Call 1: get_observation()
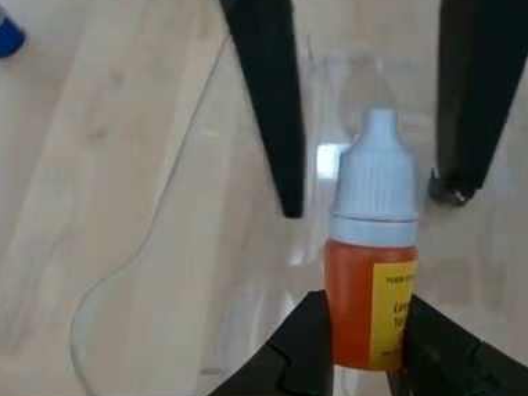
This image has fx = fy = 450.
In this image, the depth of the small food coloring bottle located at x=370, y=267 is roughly 8.2 cm.
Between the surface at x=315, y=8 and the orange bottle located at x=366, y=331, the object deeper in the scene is the surface at x=315, y=8.
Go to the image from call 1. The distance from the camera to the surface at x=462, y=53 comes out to 7.2 cm.
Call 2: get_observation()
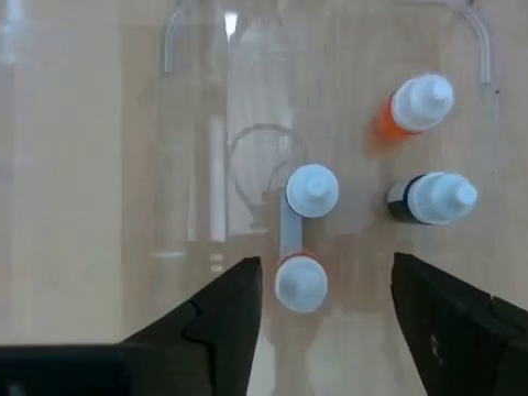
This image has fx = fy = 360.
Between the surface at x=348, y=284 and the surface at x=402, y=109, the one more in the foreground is the surface at x=402, y=109.
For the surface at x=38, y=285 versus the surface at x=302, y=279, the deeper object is the surface at x=38, y=285.
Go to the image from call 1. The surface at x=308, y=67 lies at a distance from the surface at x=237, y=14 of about 23.9 cm.
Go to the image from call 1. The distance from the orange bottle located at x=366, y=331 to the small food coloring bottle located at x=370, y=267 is 1.3 cm.
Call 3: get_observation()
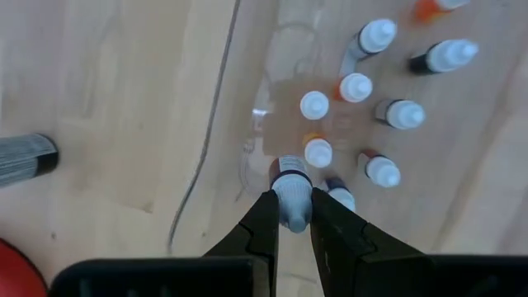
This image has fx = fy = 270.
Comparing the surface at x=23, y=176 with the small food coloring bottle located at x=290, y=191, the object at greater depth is the surface at x=23, y=176.
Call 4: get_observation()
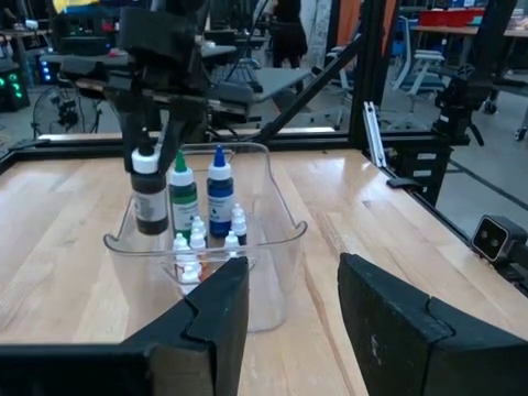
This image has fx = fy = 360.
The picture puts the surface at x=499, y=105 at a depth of 447.4 cm.
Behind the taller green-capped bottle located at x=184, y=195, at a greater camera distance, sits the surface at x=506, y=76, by 355.1 cm.
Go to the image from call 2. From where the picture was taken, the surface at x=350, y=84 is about 14.0 cm away.
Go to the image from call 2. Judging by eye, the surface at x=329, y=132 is 14.0 cm from the camera.
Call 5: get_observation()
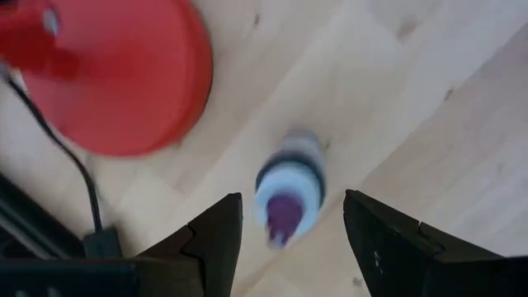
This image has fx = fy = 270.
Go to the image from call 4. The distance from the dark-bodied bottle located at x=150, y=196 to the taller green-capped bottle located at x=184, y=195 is 6.1 cm.
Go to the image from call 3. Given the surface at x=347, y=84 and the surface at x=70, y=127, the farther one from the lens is the surface at x=70, y=127.
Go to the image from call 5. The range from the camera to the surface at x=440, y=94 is 17.3 cm.
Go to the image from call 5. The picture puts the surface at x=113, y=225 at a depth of 25.1 cm.
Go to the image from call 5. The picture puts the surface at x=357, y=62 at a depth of 17.9 cm.
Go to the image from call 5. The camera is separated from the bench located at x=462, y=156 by 18.0 cm.
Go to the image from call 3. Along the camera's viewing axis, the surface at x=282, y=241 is 22.2 cm out.
